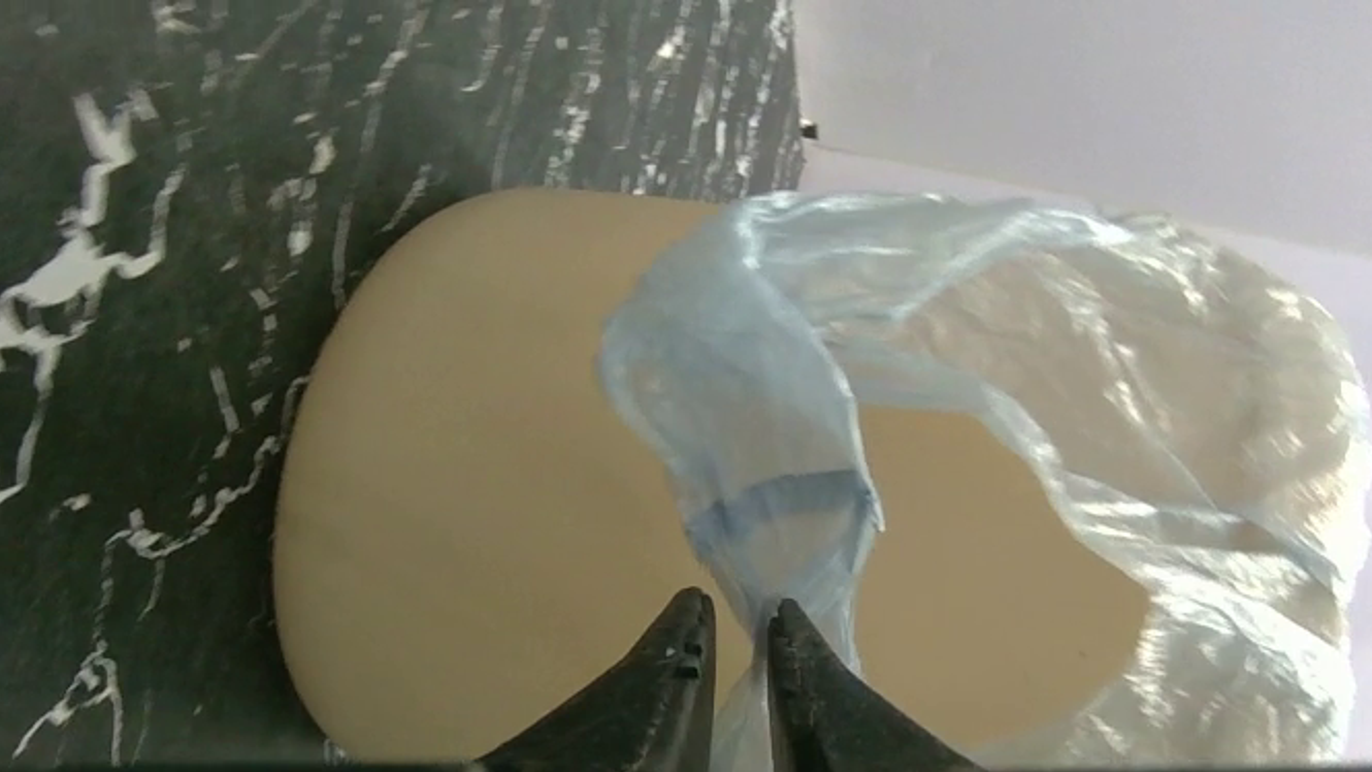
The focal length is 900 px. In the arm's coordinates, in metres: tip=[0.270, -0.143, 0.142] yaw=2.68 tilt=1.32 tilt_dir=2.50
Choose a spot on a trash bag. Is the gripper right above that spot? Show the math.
Trash bag: at (1152, 370)
Spot straight below the gripper: (49, 437)
Error right in the picture ≈ 0.091 m
Error up in the picture ≈ -0.024 m, ignoring height (the point only appears above the landing spot because of the viewpoint)
Picture right, in the arm's axes = (cos(yaw), sin(yaw)) = (cos(2.68), sin(2.68)) = (-0.895, 0.445)
Picture up, in the arm's axes = (-sin(yaw), cos(yaw)) = (-0.445, -0.895)
Move = error right × picture right + error up × picture up = 0.091 × (-0.895, 0.445) + (-0.024) × (-0.445, -0.895) = (-0.071, 0.062) m
New position = tip + move = (0.270, -0.143) + (-0.071, 0.062) = (0.199, -0.081) m
Length of the move = √((-0.071)² + 0.062²) = 0.094 m
Lined up (within 0.02 m)? 0.094 ≥ 0.02, so no
